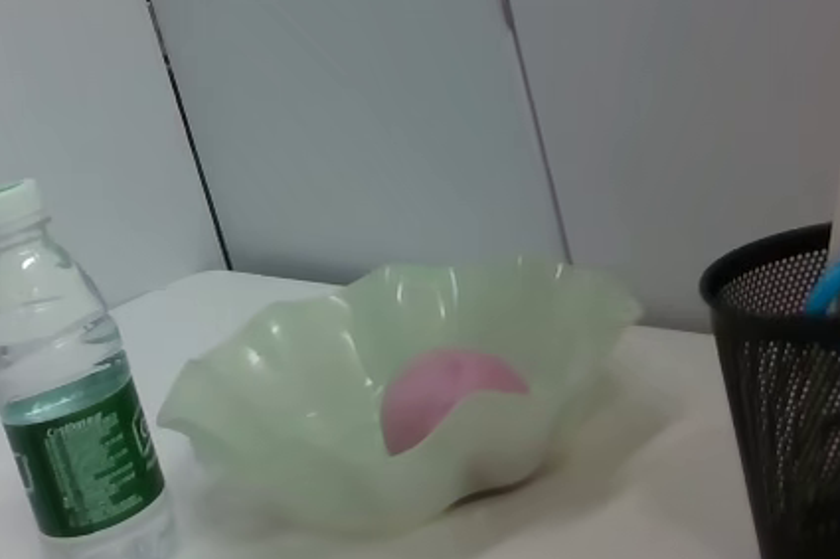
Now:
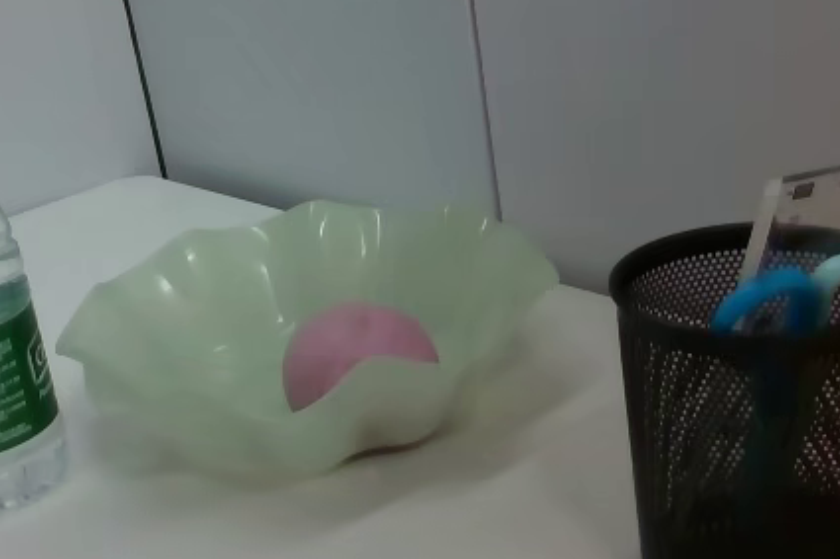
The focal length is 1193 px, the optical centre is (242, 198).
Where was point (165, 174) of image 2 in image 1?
[230, 266]
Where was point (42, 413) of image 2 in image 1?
[150, 486]
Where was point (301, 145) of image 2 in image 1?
[364, 220]
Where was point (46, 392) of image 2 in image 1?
[152, 465]
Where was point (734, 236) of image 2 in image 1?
[812, 238]
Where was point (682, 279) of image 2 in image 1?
[767, 284]
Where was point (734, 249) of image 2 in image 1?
[811, 252]
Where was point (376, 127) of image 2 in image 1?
[438, 193]
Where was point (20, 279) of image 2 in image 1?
[120, 355]
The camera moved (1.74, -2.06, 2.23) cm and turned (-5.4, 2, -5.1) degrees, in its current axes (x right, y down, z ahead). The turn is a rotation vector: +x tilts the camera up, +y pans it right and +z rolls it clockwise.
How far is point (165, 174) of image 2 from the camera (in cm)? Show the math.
In image 1: (230, 266)
Lens distortion: small
Corrected for the turn = (230, 266) rotated by (5.4, -2, 5.1) degrees = (187, 150)
Parallax in y = 150 − 174 = -24 px
Pixels from centre = 150 − 198 = -48 px
Depth = (focal length × move down − pixels from centre × move ahead) / parallax = (1193 × (-2.06) − (-48) × 2.23) / (-24) = (-2457.58 − (-107.04)) / (-24) = -2350.54 / (-24) = 97.9 cm
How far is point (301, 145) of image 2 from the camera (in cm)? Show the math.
In image 1: (364, 220)
Lens distortion: small
Corrected for the turn = (364, 220) rotated by (5.4, -2, 5.1) degrees = (325, 117)
Parallax in y = 117 − 145 = -28 px
Pixels from centre = 117 − 198 = -81 px
Depth = (focal length × move down − pixels from centre × move ahead) / parallax = (1193 × (-2.06) − (-81) × 2.23) / (-28) = (-2457.58 − (-180.63)) / (-28) = -2276.95 / (-28) = 81.3 cm
